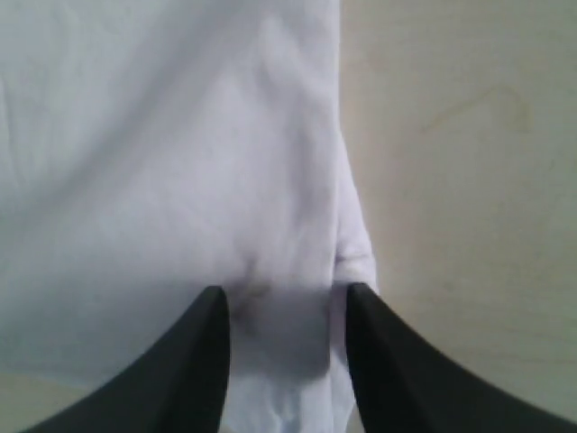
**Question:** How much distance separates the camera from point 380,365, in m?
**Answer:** 0.086 metres

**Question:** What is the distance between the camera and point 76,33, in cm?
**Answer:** 14.5 centimetres

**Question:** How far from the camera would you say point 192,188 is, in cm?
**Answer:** 13.5 centimetres

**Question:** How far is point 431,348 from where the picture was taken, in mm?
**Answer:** 85 millimetres

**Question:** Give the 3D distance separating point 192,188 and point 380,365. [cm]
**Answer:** 7.7 centimetres

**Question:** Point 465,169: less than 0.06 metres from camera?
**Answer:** No

